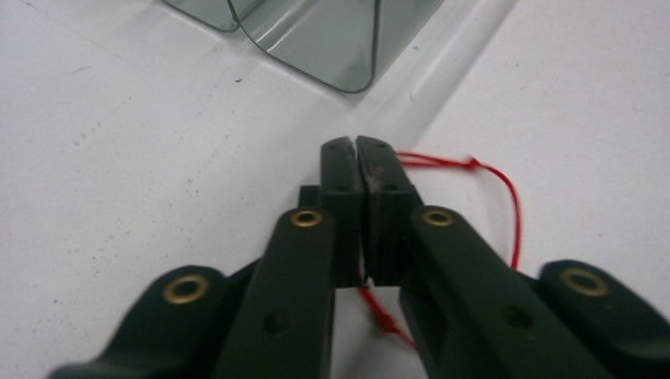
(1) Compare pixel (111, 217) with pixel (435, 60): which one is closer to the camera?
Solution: pixel (111, 217)
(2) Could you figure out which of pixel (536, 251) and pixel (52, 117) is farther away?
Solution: pixel (52, 117)
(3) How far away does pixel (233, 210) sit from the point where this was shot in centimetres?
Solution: 10.9
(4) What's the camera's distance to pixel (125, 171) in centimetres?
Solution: 11.7
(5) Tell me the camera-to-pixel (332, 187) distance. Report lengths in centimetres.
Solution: 8.4
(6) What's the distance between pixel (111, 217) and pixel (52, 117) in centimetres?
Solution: 5.4
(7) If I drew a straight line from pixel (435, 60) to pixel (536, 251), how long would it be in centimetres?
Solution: 7.8
